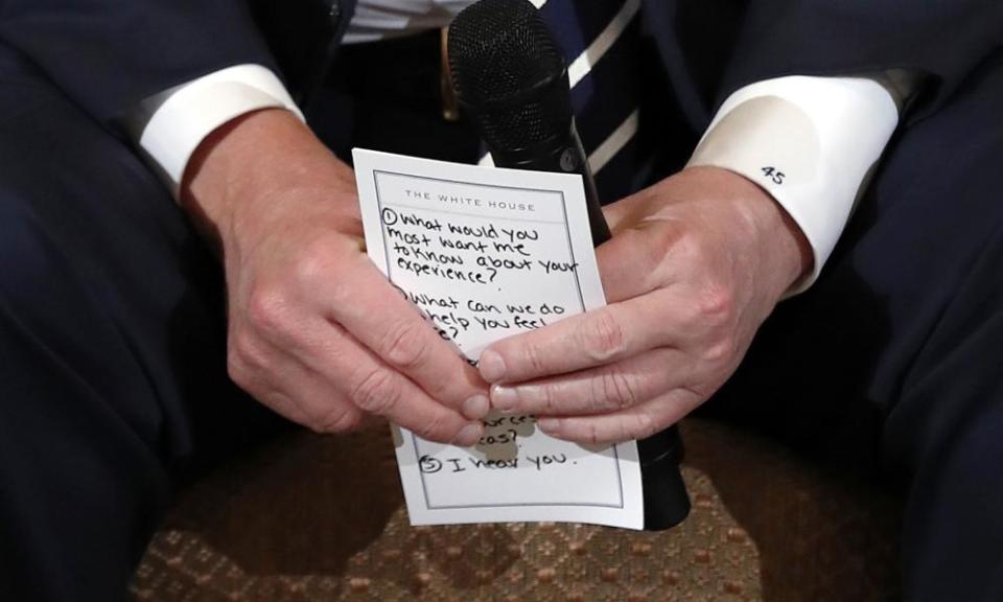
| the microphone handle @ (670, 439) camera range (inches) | 36.8 |
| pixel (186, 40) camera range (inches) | 38.9 |
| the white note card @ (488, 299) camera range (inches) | 33.0 |
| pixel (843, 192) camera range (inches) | 36.5 |
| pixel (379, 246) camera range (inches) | 32.9 |
